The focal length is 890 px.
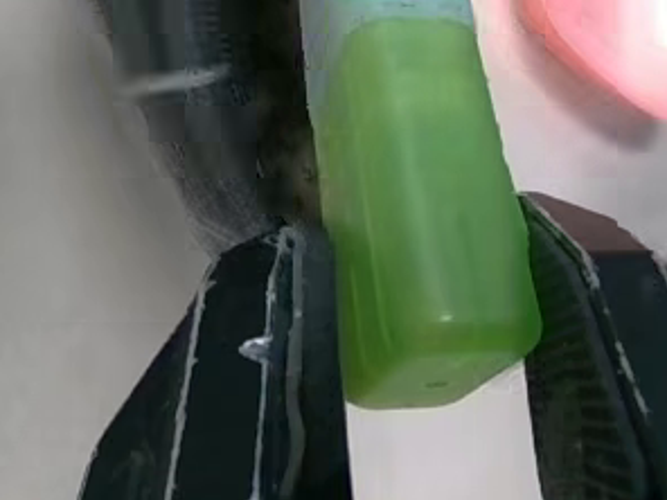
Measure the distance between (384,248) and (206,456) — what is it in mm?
29

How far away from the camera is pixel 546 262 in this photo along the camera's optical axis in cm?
8.4

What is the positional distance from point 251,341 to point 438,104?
3.3 cm

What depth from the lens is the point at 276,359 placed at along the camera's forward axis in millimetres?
73

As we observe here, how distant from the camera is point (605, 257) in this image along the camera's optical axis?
0.080m

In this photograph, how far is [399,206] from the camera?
0.285 feet

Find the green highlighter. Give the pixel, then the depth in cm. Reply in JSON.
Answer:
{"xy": [386, 30], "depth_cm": 9.6}

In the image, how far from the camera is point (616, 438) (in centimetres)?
6.6

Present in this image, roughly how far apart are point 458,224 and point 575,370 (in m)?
0.018

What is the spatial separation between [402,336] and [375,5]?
0.038 meters

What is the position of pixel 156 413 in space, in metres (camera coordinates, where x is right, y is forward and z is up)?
(-0.013, 0.068, -0.012)

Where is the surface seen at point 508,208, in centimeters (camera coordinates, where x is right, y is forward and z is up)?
(1.7, 8.9, 0.4)

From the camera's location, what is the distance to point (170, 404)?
0.068 metres

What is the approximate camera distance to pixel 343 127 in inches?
3.78

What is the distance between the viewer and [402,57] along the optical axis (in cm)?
9.4
